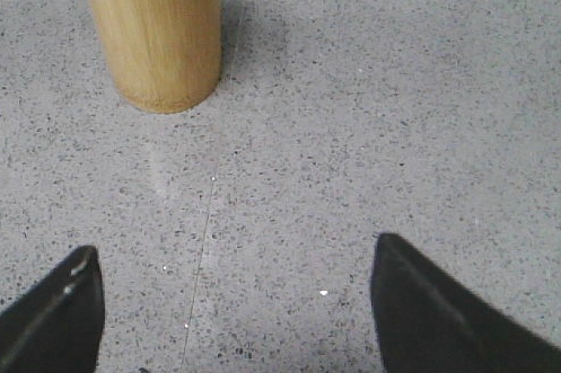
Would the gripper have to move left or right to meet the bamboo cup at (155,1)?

Left.

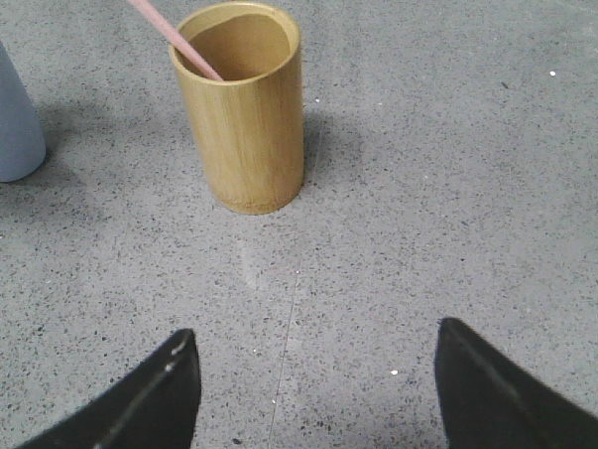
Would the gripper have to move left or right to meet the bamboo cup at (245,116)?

Left.

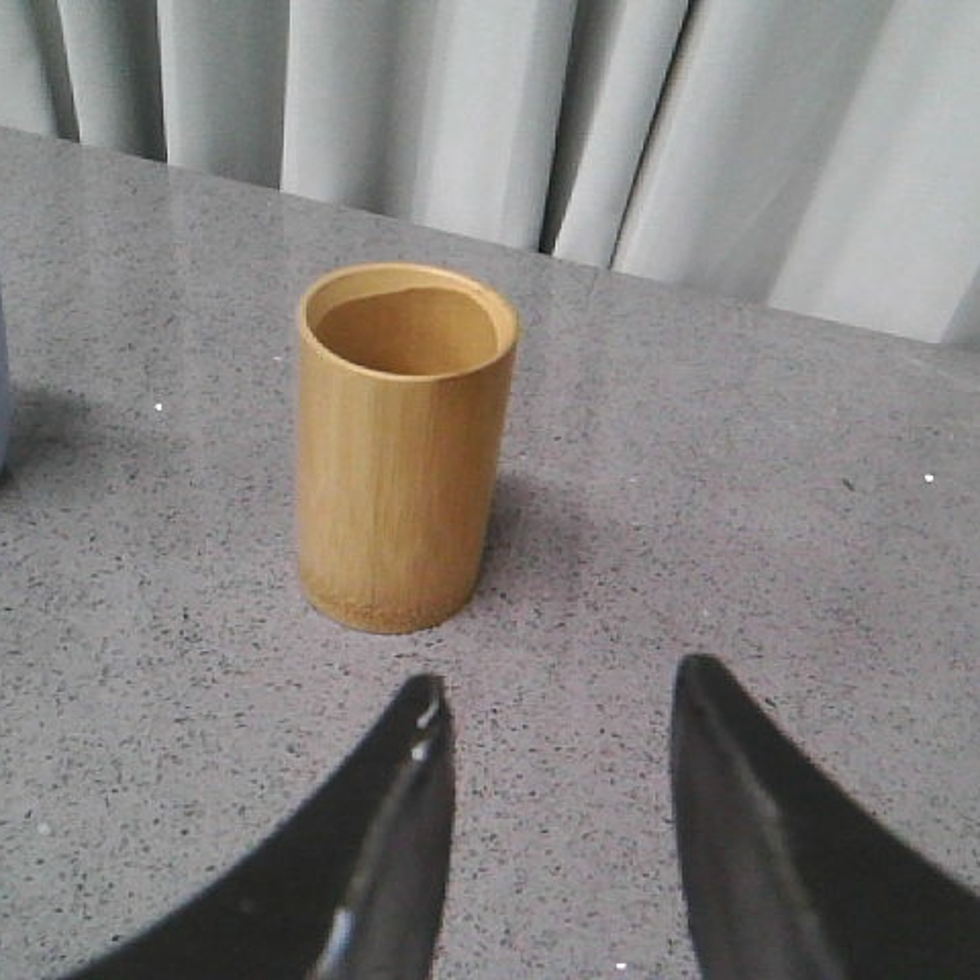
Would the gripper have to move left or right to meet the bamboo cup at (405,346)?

Left.

